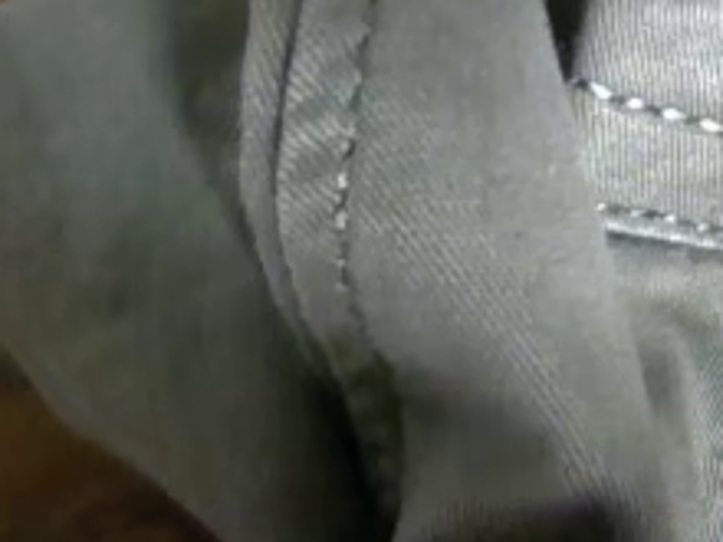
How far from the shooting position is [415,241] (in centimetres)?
9.9

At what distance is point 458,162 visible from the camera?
0.331 ft

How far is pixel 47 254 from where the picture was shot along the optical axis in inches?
4.15

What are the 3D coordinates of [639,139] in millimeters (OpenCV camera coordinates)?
(31, -15, 116)

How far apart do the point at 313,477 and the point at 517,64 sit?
0.145 ft

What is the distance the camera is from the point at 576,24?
0.118 meters

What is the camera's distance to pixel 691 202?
0.116 meters

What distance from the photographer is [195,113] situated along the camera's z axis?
10.7 cm

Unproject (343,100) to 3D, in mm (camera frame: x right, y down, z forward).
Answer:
(-1, -16, 101)

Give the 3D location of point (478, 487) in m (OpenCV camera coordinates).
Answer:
(0.010, 0.019, 0.092)

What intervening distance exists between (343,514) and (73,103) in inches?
1.79

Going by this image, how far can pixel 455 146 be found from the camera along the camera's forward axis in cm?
10.1

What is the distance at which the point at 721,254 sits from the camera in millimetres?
116

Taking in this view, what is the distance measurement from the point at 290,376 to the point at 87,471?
19 millimetres

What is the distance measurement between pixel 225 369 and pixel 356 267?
1.6 centimetres

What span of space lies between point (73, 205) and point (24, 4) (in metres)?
0.019

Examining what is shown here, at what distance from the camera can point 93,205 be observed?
106 mm

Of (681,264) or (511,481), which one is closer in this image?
(511,481)

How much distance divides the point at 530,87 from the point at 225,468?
0.153 ft

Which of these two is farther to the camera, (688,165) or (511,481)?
(688,165)
